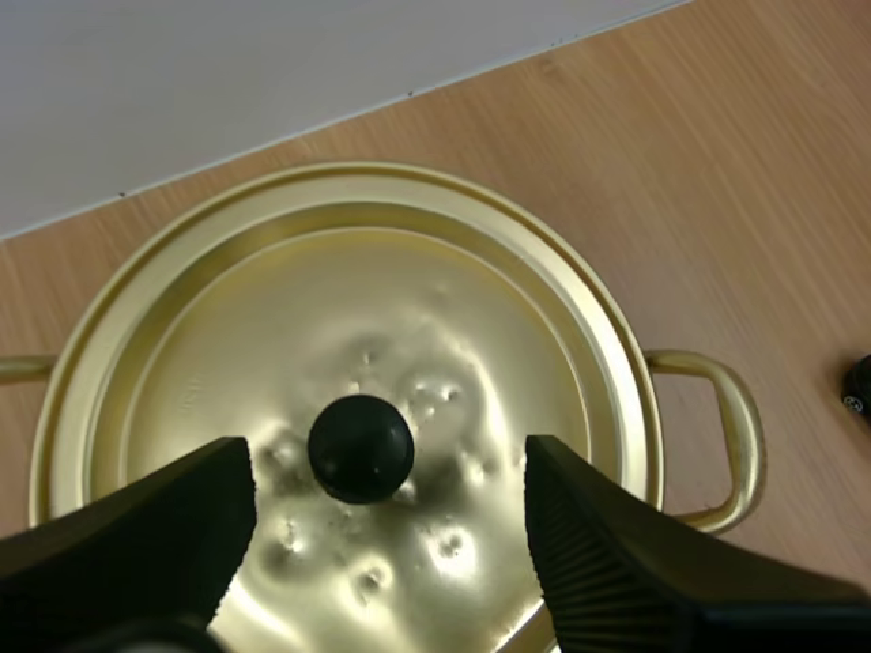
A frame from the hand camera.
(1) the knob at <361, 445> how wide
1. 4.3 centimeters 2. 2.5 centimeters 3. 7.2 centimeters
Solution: 2
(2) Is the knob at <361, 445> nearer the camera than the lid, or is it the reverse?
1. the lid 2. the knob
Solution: 2
